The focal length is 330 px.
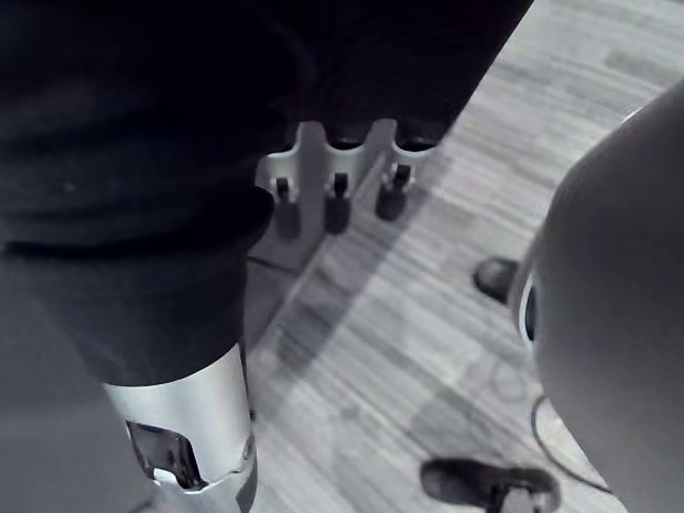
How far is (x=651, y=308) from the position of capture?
0.413 feet

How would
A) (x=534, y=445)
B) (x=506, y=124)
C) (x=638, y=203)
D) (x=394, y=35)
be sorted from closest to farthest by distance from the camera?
(x=394, y=35)
(x=638, y=203)
(x=534, y=445)
(x=506, y=124)

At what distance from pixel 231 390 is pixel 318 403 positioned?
61.8 cm

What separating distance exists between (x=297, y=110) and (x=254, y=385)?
2.356ft

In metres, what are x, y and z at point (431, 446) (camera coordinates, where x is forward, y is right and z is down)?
(0.564, 0.151, 0.323)

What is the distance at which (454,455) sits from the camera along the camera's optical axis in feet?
1.81

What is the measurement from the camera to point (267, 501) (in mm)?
640

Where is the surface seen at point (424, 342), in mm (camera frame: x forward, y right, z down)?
(603, 148, 156)

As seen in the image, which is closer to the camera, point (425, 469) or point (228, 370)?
point (228, 370)

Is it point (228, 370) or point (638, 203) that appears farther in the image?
point (638, 203)

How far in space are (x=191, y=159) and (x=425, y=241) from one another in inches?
23.81

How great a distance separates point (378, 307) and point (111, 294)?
1.966 ft

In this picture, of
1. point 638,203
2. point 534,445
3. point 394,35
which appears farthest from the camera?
point 534,445

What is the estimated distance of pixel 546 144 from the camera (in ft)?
1.95

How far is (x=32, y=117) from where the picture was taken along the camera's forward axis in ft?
0.12

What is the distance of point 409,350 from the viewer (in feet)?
1.99

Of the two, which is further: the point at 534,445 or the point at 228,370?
the point at 534,445

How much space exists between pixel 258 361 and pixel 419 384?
13.06 inches

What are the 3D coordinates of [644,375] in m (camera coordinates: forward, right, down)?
(0.126, 0.113, 0.045)

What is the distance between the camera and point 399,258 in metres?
0.64

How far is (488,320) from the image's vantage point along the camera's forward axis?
58.1 cm

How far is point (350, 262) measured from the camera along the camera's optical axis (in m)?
0.67

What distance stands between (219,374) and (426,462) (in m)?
0.61
